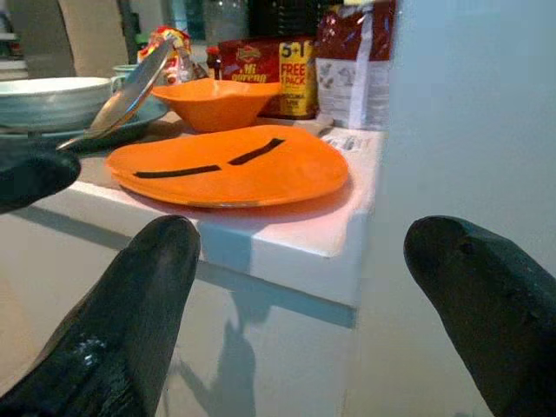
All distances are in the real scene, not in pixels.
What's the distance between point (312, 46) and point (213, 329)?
0.429 metres
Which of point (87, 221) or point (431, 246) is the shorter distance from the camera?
point (431, 246)
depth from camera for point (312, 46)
0.534 metres
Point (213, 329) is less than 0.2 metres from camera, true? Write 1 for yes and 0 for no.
0
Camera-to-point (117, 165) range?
0.318 metres
